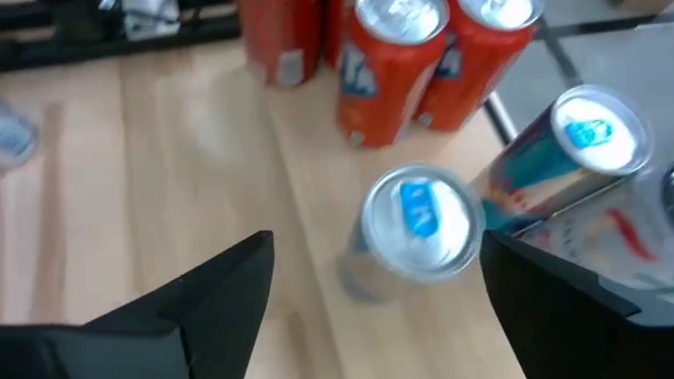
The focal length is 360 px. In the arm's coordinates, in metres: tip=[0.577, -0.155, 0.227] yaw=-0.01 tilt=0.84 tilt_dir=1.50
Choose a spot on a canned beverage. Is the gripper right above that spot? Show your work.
Canned beverage: pixel (420, 225)
Where the gripper would land: (345, 320)
Error right in the picture ≈ 0.021 m
Error up in the picture ≈ 0.021 m
Picture right, in the arm's axes = (cos(yaw), sin(yaw)) = (cos(-0.01), sin(-0.01)) = (1.000, -0.010)
Picture up, in the arm's axes = (-sin(yaw), cos(yaw)) = (0.010, 1.000)
Move = error right × picture right + error up × picture up = 0.021 × (1.000, -0.010) + 0.021 × (0.010, 1.000) = (0.021, 0.021) m
Goal = tip + move = (0.577, -0.155) + (0.021, 0.021) = (0.598, -0.134) m
Distance to move = √(0.021² + 0.021²) = 0.030 m
Lined up (within 0.02 m)? 0.030 ≥ 0.02, so no
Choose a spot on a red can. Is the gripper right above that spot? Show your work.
Red can: pixel (279, 12)
Where the gripper would land: (345, 320)
Error right in the picture ≈ -0.056 m
Error up in the picture ≈ 0.185 m
Picture right, in the arm's axes = (cos(yaw), sin(yaw)) = (cos(-0.01), sin(-0.01)) = (1.000, -0.010)
Picture up, in the arm's axes = (-sin(yaw), cos(yaw)) = (0.010, 1.000)
Move = error right × picture right + error up × picture up = -0.056 × (1.000, -0.010) + 0.185 × (0.010, 1.000) = (-0.054, 0.186) m
Goal = tip + move = (0.577, -0.155) + (-0.054, 0.186) = (0.523, 0.031) m
Distance to move = √((-0.054)² + 0.186²) = 0.194 m
Lined up (within 0.02 m)? 0.194 ≥ 0.02, so no
